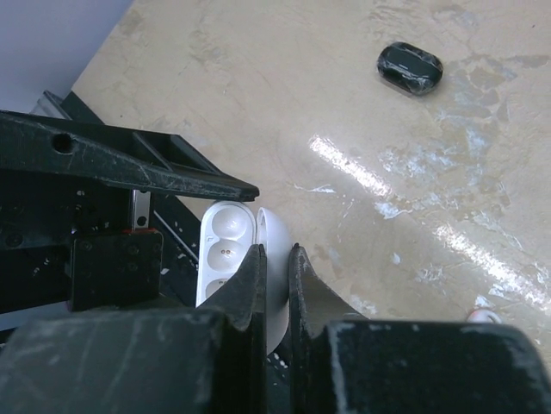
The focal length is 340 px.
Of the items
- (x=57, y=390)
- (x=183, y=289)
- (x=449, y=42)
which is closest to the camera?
(x=57, y=390)

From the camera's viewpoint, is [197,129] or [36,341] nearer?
[36,341]

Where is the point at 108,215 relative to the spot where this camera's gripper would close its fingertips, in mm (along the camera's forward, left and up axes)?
(34, 93, 16)

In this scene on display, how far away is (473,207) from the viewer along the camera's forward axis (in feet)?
0.99

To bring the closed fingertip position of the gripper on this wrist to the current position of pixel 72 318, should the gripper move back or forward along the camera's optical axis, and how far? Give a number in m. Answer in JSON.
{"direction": "back", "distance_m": 0.116}

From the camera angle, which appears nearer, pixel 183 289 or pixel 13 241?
pixel 13 241

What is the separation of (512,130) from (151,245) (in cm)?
31.8

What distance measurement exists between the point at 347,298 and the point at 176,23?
46.5cm

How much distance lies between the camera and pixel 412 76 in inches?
12.84

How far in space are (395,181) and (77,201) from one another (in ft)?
0.89

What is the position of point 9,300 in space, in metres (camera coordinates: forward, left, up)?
(0.162, 0.132, -0.043)

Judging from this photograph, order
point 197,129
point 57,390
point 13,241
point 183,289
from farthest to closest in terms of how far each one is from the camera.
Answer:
1. point 197,129
2. point 183,289
3. point 13,241
4. point 57,390

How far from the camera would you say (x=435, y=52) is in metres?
0.35

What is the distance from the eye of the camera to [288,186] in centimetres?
37.6

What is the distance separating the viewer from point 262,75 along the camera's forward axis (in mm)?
423

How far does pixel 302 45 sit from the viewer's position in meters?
0.41

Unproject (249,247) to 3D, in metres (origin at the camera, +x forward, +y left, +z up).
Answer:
(0.149, 0.015, -0.015)

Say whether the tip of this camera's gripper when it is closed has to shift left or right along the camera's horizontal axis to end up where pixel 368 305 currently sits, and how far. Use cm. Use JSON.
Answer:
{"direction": "right", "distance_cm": 8.2}

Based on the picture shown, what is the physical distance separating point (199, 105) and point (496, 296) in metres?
0.40

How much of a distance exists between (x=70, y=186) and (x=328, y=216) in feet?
0.79

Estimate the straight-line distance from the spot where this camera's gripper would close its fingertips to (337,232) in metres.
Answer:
0.20

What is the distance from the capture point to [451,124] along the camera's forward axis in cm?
32.4

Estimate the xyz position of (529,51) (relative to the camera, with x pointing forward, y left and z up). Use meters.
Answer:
(0.312, -0.230, 0.150)

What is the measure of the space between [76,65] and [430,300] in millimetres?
664

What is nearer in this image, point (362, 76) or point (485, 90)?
point (485, 90)

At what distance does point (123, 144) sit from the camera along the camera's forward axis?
171 mm

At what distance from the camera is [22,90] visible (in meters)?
0.56
